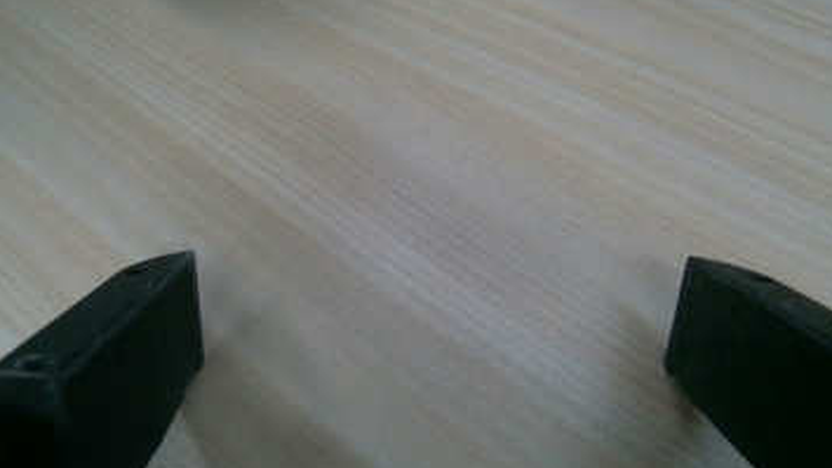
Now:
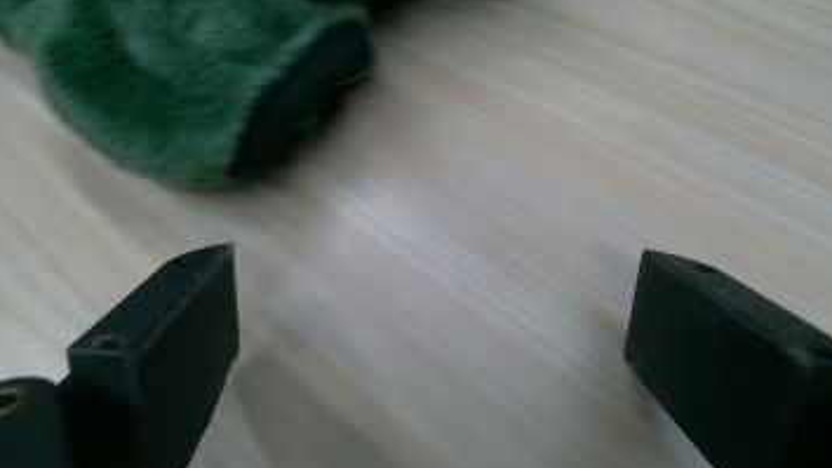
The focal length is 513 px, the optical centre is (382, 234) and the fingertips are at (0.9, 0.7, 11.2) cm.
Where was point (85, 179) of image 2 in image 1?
[0, 181]
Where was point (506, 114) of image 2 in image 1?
[465, 112]
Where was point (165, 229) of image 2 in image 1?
[88, 232]
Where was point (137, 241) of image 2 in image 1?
[57, 247]
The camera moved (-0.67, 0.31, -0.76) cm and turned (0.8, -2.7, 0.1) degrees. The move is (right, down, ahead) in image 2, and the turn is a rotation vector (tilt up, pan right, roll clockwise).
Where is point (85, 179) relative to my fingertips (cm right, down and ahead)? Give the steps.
Match in image 1: (0, 181)
Lens distortion: small
With the camera's turn undone = (0, 181) rotated by (-0.8, 2.7, -0.1) degrees = (37, 190)
Disparity in x = 37 - 85 = -48 px
Pixels from centre = 37 - 382 = -345 px
Depth = (focal length * move right - pixels from centre * move ahead) / disparity = (513 * (-0.67) - (-345) * (-0.76)) / (-48) = (-343.71 - 262.2) / (-48) = -605.91 / (-48) = 12.6 cm
Right of the camera = (x - centre x) * depth / focal length = (85 - 382) * 12.6 / 513 = -7.3 cm
Down from the camera = (y - centre y) * depth / focal length = (179 - 234) * 12.6 / 513 = -1.4 cm
From the fingertips = (right, down, depth) - fingertips = (-7.3, -1.4, 12.6) - (0.9, 0.7, 11.2) = (-8.2, -2.1, 1.4) cm
If I closed now, would that point be between the fingertips? no
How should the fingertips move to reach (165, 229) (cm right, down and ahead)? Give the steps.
Match in image 1: (88, 232)
Lens distortion: small
With the camera's turn undone = (88, 232) rotated by (-0.8, 2.7, -0.1) degrees = (119, 240)
Disparity in x = 119 - 165 = -46 px
Pixels from centre = 119 - 382 = -263 px
Depth = (focal length * move right - pixels from centre * move ahead) / disparity = (513 * (-0.67) - (-263) * (-0.76)) / (-46) = (-343.71 - 199.88) / (-46) = -543.59 / (-46) = 11.8 cm
Right of the camera = (x - centre x) * depth / focal length = (165 - 382) * 11.8 / 513 = -5.0 cm
Down from the camera = (y - centre y) * depth / focal length = (229 - 234) * 11.8 / 513 = -0.1 cm
From the fingertips = (right, down, depth) - fingertips = (-5.0, -0.1, 11.8) - (0.9, 0.7, 11.2) = (-5.9, -0.8, 0.6) cm
If I closed now, would that point be between the fingertips? no
